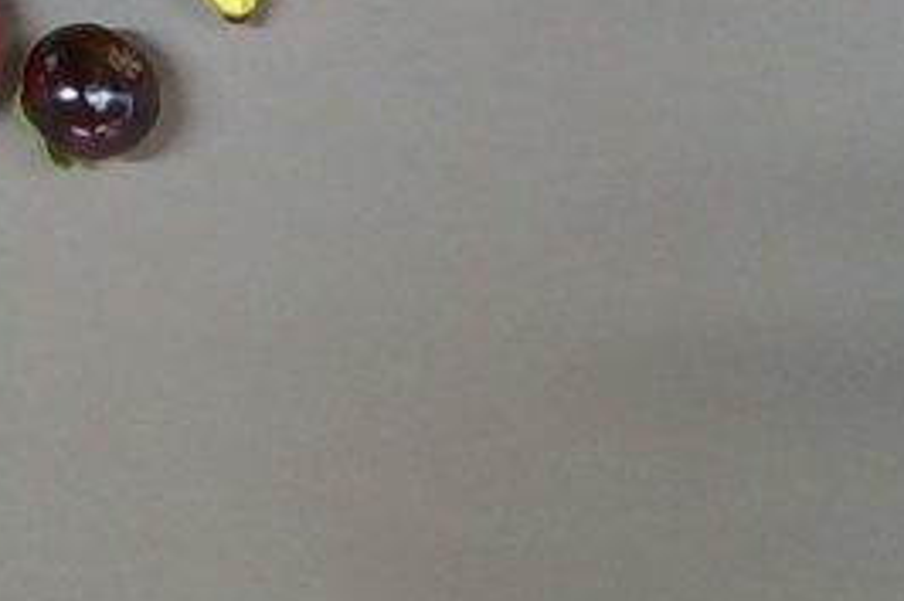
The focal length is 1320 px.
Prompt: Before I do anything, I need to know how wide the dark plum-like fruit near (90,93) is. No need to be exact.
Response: 6 cm

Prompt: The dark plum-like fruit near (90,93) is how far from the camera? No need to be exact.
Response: 56 cm

